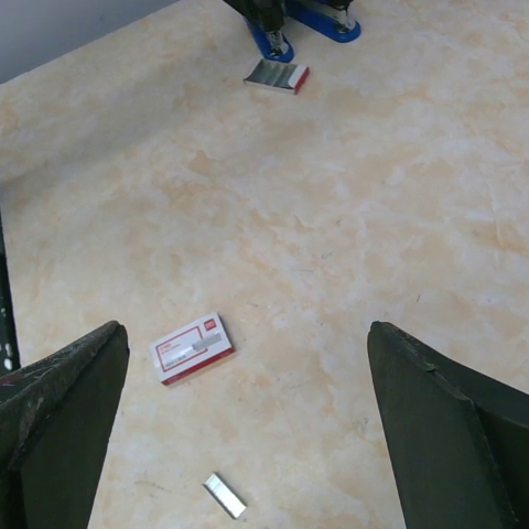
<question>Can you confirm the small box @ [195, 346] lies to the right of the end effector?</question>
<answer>no</answer>
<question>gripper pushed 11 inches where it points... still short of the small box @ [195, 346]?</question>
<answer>no</answer>
